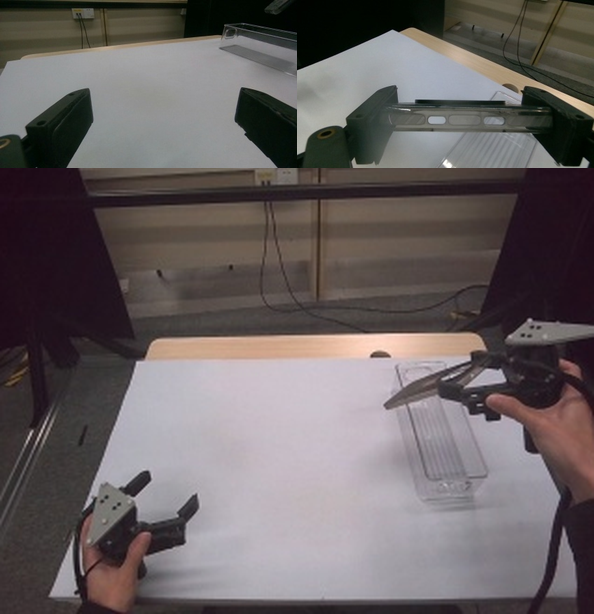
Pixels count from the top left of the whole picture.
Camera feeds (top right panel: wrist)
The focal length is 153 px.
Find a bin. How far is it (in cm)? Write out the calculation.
Location: (493, 148)
Edge pixels: (449, 150), (533, 150)
Apparent size = 533 − 449 = 84 px
True size ≈ 16.2 cm
Distance from the camera = focal length × true size ÷ apparent size = 153 × 16.2 ÷ 84 = 29.5 cm
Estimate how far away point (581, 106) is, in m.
0.388
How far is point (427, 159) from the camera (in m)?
0.290
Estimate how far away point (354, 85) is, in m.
0.439
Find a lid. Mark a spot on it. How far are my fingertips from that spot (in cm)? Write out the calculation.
Where the fingertips would meet: at (457, 92), depth ≈ 11.2 cm
Lid: at (462, 119), depth ≈ 7.4 cm
Ahead = object depth − fingertip depth = 7.4 − 11.2 = -3.8 cm
Right of the fingertips ≈ -0.1 cm
Down from the fingertips ≈ 1.1 cm
Total distance = √(ahead² + right² + down²) = √((-3.8)² + (-0.1)² + 1.1²) = 4.0 cm
